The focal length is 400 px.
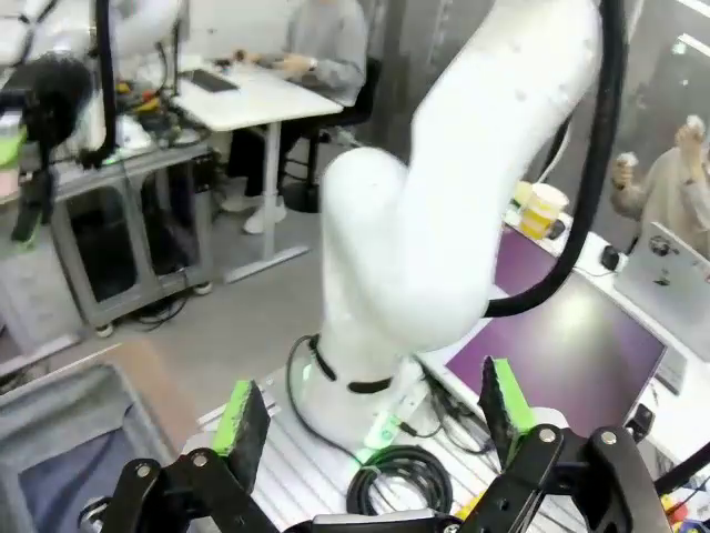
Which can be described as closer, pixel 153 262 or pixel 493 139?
pixel 493 139

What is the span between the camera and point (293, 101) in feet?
5.345

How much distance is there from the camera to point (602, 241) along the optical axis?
101.0 centimetres

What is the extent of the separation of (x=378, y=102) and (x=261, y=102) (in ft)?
5.385

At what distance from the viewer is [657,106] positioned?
1462 mm

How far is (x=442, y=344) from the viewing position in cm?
34.1

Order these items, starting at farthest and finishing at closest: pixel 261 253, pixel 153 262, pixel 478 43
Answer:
1. pixel 261 253
2. pixel 153 262
3. pixel 478 43

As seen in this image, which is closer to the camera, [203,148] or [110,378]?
[110,378]

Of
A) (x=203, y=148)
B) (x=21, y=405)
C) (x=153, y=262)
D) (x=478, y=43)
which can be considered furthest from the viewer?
(x=153, y=262)

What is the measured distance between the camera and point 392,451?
542 millimetres

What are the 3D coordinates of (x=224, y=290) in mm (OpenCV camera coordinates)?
(-590, 81, 1756)

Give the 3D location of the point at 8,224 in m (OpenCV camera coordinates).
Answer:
(-1.345, -0.184, 1.133)

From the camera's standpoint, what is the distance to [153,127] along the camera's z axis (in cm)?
127.6

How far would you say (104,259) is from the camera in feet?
4.812

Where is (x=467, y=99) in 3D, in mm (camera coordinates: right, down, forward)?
(82, -127, 269)

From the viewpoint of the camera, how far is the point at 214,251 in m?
1.919

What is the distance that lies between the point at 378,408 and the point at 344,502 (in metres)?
0.151

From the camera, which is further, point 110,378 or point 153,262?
point 153,262

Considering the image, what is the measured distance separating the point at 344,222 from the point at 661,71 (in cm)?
201.7

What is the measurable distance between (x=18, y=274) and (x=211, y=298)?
0.851m

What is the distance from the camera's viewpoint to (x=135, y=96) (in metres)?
1.309

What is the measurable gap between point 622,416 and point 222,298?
1.570 m

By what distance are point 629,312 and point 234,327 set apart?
4.635 feet
